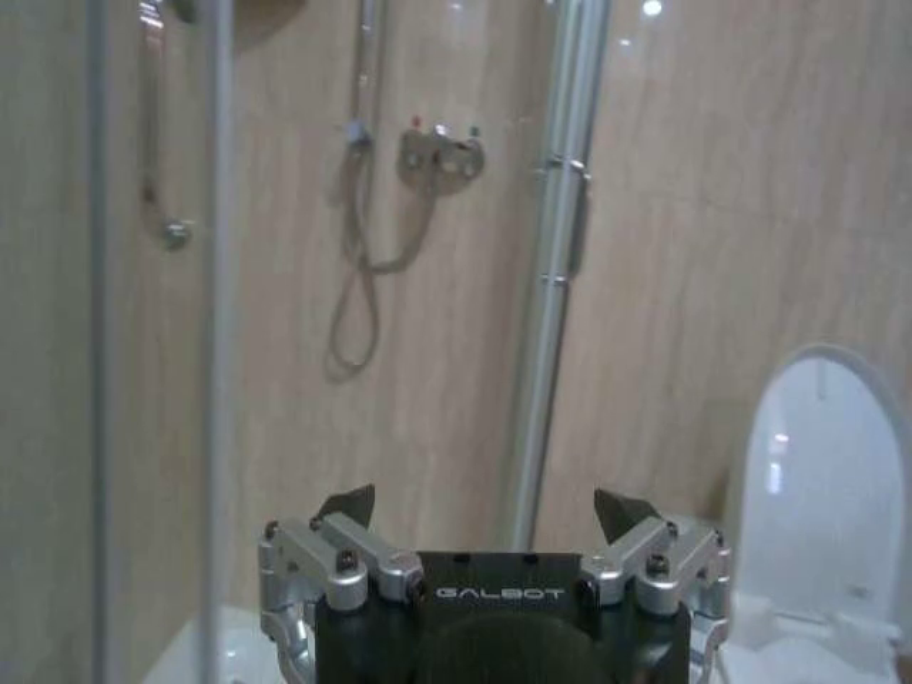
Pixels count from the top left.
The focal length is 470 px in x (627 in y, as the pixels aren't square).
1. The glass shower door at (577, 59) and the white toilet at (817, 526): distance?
86.1 centimetres
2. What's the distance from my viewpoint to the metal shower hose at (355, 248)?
116.9 centimetres
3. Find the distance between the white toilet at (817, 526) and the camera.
96.7 centimetres
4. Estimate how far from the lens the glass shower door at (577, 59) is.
79.4 centimetres
